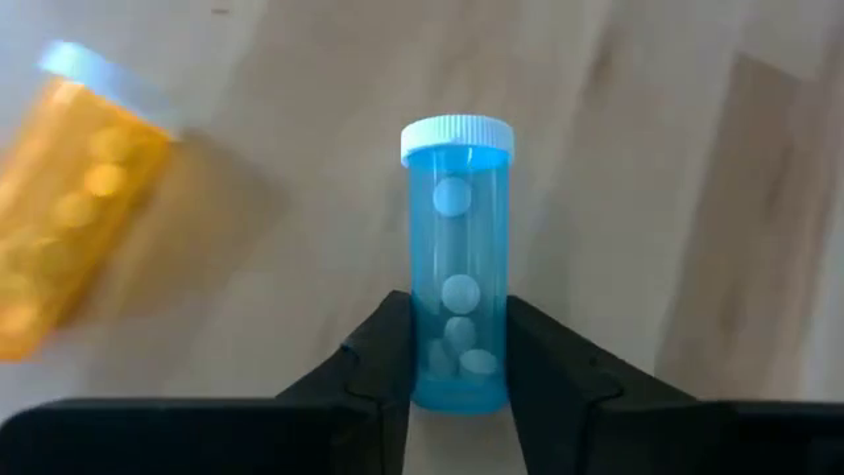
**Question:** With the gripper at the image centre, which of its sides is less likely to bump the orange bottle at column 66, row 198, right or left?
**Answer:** right

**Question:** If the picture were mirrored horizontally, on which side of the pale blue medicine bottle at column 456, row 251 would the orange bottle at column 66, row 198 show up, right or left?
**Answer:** right

